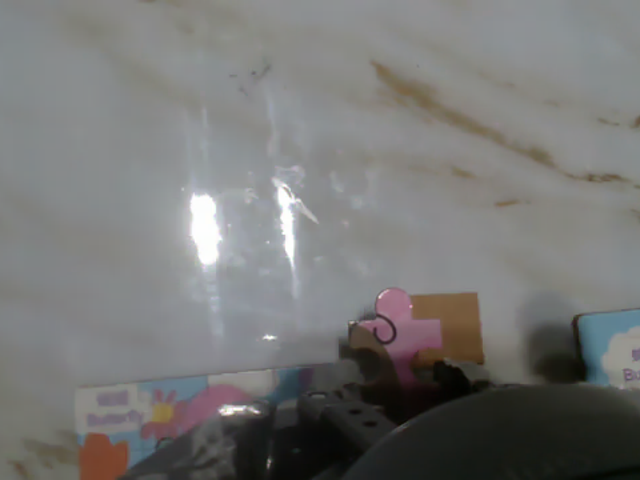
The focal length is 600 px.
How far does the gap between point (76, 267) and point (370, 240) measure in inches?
5.21

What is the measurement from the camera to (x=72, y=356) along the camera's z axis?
10.27 inches

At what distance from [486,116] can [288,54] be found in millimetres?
96

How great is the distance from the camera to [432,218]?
0.276 meters

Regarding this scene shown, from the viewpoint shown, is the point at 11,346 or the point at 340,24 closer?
the point at 11,346

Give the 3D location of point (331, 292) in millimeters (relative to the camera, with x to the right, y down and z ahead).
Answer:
(5, 24, 270)

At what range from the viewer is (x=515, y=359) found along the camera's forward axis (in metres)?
0.269

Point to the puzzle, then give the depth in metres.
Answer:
(159,408), 0.259 metres

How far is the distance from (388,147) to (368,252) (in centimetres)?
5.0

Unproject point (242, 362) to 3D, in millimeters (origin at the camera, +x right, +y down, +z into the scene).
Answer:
(-34, 54, 263)

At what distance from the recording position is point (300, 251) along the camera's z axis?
27.2 cm

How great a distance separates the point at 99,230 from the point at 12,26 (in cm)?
10.6

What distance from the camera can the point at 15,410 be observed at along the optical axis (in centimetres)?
25.7

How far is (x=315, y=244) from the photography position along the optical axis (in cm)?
27.2

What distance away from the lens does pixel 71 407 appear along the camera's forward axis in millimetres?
258

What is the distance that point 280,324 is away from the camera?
0.874ft
